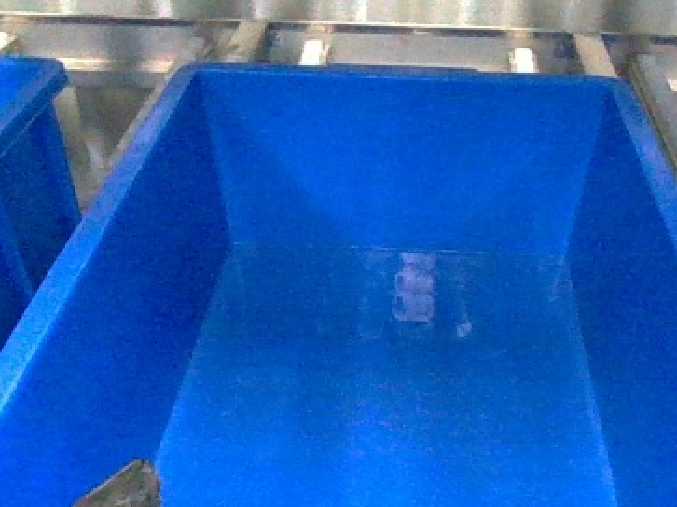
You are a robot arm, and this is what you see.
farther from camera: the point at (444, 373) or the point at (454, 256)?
the point at (454, 256)
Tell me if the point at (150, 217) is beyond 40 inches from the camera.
nope
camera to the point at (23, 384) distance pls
13.5 inches
